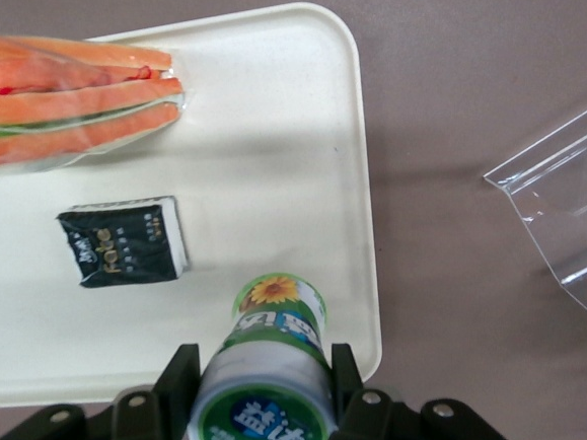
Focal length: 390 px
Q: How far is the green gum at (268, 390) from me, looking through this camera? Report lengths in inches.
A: 5.1 in
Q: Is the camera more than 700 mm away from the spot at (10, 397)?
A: nope
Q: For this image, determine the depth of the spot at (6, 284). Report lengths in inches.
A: 12.0 in
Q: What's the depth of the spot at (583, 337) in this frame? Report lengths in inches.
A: 11.1 in
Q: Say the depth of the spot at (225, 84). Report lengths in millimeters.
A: 245 mm
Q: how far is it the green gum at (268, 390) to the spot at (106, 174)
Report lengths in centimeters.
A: 20.4 cm
